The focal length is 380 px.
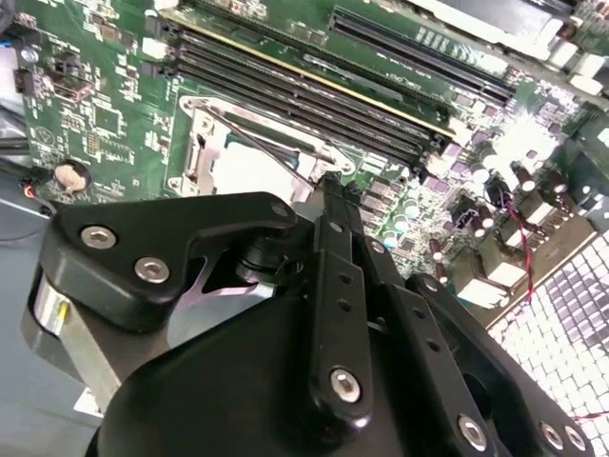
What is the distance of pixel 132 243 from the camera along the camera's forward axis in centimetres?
7.5

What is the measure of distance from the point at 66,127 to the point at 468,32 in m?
0.225

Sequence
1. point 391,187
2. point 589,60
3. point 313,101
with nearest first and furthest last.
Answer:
point 589,60
point 313,101
point 391,187

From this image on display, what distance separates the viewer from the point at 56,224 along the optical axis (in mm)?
71

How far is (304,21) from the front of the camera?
0.172 metres

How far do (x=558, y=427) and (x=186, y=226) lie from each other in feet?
0.302

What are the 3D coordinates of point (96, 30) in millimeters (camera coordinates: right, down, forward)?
(-104, -99, 188)

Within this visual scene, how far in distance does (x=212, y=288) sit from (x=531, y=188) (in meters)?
0.174

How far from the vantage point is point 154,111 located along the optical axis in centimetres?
21.1

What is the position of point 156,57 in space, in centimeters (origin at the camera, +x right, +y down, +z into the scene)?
(-6.8, -7.8, 17.4)

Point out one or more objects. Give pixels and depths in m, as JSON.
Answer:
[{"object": "thin lever", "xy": [268, 152], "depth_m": 0.208}]

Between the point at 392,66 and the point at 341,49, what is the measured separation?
1.00 inches

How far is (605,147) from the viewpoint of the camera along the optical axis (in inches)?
6.59

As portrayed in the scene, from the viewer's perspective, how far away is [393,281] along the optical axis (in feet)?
0.360

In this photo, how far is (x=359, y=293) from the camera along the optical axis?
88 millimetres

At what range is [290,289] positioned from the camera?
0.100 meters

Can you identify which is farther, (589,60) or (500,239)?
(500,239)

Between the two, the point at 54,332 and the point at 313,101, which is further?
the point at 313,101
